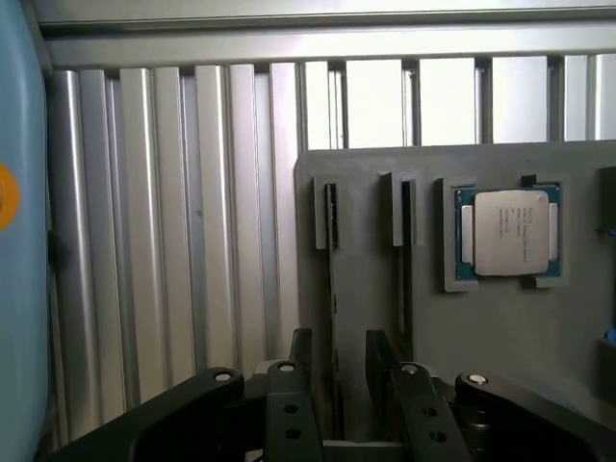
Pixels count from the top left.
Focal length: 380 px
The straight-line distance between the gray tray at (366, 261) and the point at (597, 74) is 16 cm.
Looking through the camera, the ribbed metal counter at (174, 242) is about 21 cm away.
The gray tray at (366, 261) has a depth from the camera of 20 cm.
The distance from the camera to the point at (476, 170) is 20 cm.
